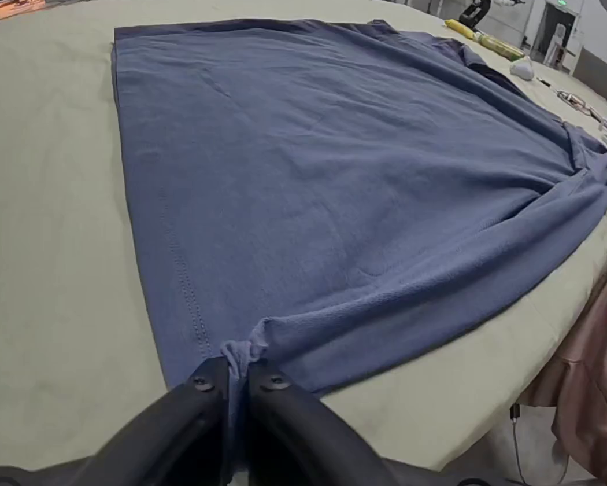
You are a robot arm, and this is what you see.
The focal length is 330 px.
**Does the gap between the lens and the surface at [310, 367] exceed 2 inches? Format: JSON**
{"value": true}

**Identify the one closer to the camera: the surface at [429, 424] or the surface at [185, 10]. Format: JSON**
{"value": "surface at [429, 424]"}

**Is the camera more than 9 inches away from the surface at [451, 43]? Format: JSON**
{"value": true}

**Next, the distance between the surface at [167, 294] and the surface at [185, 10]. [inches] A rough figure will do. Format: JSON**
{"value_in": 24}

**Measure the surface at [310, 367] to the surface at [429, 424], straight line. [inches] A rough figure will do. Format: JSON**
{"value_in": 2}

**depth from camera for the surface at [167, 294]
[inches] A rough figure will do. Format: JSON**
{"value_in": 5}

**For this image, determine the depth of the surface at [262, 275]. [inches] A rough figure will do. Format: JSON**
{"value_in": 5}

